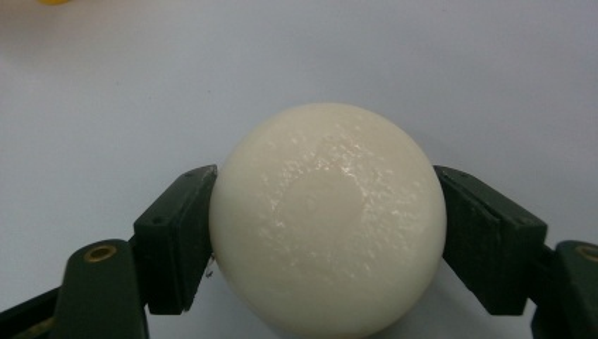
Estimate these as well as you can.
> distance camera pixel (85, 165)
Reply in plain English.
Maybe 125 mm.
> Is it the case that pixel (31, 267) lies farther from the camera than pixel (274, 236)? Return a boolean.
true
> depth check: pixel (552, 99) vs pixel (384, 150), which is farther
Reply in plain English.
Pixel (552, 99), I'd say.
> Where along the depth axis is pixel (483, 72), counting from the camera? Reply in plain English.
Estimated at 117 mm.
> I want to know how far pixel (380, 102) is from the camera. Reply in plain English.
Close to 118 mm.
